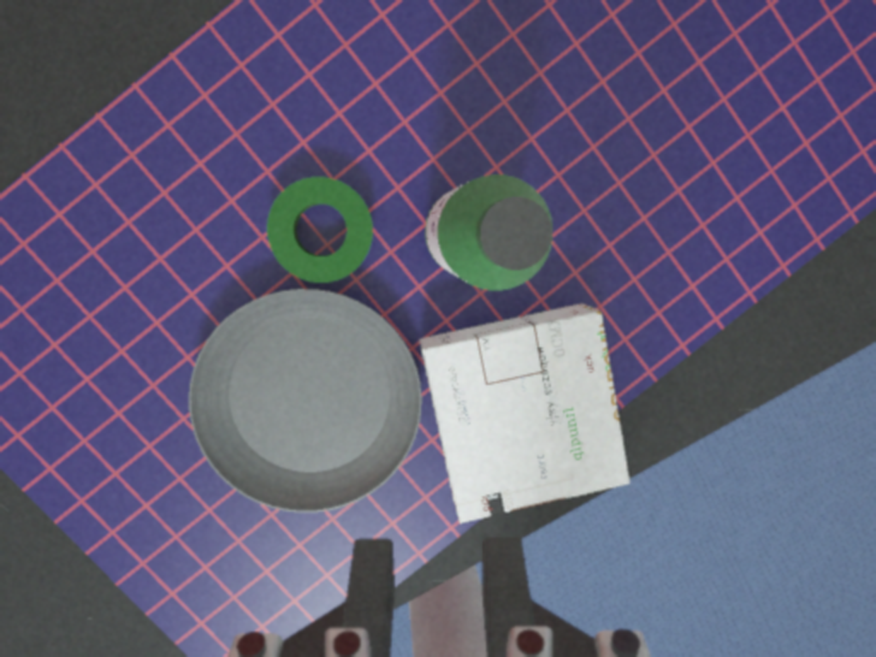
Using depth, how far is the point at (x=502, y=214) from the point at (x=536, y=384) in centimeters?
15.8cm.
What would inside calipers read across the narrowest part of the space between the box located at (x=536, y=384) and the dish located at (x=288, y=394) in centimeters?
0.6cm.
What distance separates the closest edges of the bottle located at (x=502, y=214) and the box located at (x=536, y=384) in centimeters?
3.4cm.
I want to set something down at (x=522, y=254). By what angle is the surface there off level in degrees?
0°.
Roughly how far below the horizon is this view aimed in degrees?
80°.
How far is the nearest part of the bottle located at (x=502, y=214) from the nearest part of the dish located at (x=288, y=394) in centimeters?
4.8cm.
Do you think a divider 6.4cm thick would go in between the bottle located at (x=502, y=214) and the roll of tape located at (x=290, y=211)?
Nope.
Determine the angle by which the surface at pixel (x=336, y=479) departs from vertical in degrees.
52°.
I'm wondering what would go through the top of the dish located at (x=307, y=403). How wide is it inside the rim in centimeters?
13.9cm.
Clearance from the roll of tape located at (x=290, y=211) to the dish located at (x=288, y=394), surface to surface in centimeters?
0.5cm.
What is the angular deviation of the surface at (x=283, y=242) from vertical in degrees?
90°.
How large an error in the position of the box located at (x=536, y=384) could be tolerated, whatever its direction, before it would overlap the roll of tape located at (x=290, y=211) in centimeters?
6.1cm.
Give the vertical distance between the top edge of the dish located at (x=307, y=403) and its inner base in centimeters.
1.9cm.
